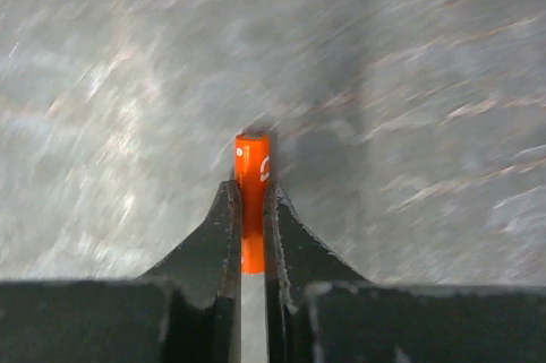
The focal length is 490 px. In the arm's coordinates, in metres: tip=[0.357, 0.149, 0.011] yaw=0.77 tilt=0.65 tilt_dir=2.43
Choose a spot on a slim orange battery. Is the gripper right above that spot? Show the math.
Slim orange battery: at (250, 160)
Spot straight below the gripper: (255, 187)
Error right in the image ≈ 0.000 m
Error up in the image ≈ 0.011 m
Image right, in the arm's axes = (cos(yaw), sin(yaw)) = (cos(0.77), sin(0.77)) = (0.718, 0.696)
Image up, in the arm's axes = (-sin(yaw), cos(yaw)) = (-0.696, 0.718)
Move = error right * image right + error up * image up = 0.000 * (0.718, 0.696) + 0.011 * (-0.696, 0.718) = (-0.008, 0.008) m
Target = tip + move = (0.357, 0.149) + (-0.008, 0.008) = (0.349, 0.157) m
Length of the move = sqrt((-0.008)^2 + 0.008^2) = 0.011 m
Lined up (within 0.02 m)? 0.011 < 0.02, so yes
